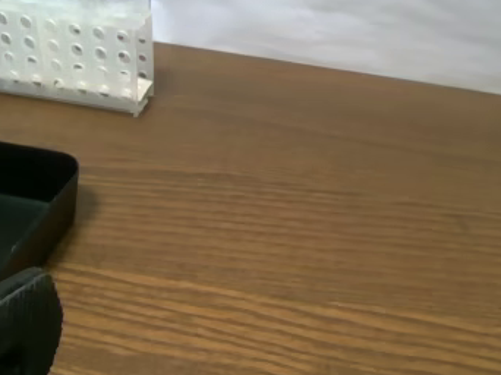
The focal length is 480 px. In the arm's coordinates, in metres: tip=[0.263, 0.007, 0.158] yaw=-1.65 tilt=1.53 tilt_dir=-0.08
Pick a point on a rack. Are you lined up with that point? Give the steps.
Rack: at (50, 53)
Spot straight below the gripper: below the picture
Error right in the picture ≈ -0.219 m
Error up in the picture ≈ 0.356 m
Picture right, in the arm's axes = (cos(yaw), sin(yaw)) = (cos(-1.65), sin(-1.65)) = (-0.079, -0.997)
Picture up, in the arm's axes = (-sin(yaw), cos(yaw)) = (0.997, -0.079)
Move = error right × picture right + error up × picture up = -0.219 × (-0.079, -0.997) + 0.356 × (0.997, -0.079) = (0.372, 0.190) m
Goal = tip + move = (0.263, 0.007) + (0.372, 0.190) = (0.635, 0.197) m
Distance to move = √(0.372² + 0.190²) = 0.418 m
Lined up (within 0.02 m)? 0.418 ≥ 0.02, so no
